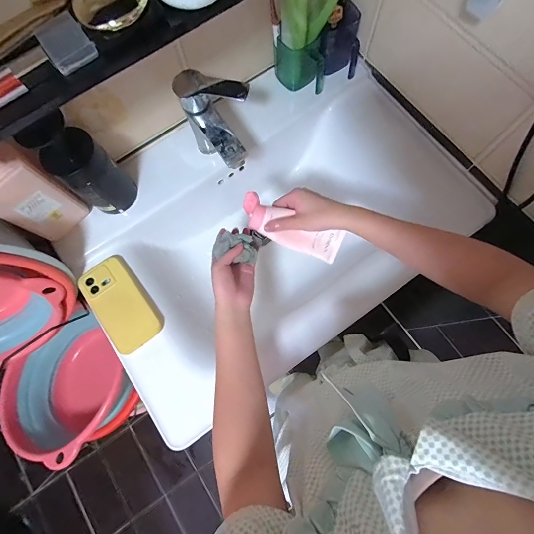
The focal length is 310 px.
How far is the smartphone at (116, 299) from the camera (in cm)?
55.9
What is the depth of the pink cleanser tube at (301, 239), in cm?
49.0
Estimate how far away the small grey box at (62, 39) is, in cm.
33.2
